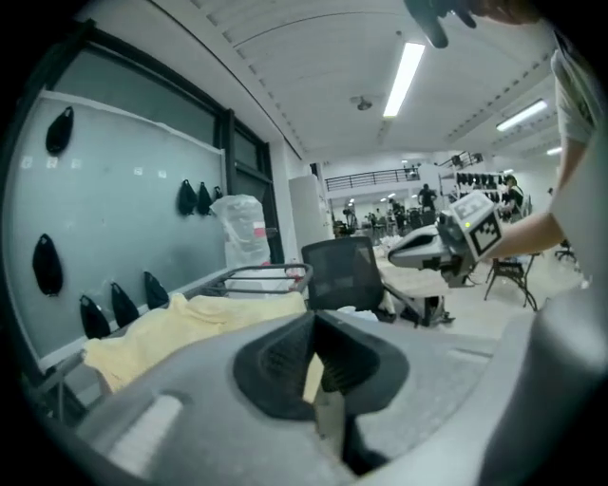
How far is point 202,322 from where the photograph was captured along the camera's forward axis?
290mm

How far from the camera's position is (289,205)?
211.0cm

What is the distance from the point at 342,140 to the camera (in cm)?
275.2

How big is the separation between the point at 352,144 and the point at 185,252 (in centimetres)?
359.6

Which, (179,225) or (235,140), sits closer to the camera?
(179,225)

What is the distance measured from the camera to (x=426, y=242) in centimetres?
23.1

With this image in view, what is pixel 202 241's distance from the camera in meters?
1.00

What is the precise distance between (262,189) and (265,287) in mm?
1711

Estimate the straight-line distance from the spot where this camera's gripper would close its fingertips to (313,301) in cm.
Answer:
77.4

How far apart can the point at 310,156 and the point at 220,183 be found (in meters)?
2.55

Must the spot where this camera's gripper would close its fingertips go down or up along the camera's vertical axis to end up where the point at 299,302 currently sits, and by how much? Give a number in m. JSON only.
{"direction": "down", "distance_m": 0.109}

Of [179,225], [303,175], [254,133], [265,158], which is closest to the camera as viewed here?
[179,225]

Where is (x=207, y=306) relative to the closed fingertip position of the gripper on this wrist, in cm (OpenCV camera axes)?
(-29.8, 13.1, 21.8)

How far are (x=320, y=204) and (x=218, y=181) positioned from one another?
1.37 meters

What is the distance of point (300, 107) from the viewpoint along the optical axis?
167.6cm

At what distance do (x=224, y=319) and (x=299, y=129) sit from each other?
2.95 m

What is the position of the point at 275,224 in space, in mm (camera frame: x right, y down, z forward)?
(-544, -242, 2142)

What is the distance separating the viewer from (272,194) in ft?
6.92

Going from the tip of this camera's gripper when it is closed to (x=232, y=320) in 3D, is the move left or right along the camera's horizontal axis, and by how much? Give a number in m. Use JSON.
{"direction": "left", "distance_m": 0.197}

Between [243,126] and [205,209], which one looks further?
[243,126]

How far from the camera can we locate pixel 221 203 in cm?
74.1

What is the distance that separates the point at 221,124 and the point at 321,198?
1.69 meters

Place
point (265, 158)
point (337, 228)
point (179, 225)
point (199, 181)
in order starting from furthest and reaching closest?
1. point (337, 228)
2. point (265, 158)
3. point (199, 181)
4. point (179, 225)

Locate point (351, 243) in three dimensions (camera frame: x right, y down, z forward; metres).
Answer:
(0.264, 0.022, 0.942)

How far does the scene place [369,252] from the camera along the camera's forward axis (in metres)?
0.91

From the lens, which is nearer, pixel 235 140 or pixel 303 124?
pixel 235 140

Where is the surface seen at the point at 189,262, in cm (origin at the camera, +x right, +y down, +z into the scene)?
(-89.7, 16.4, 86.1)
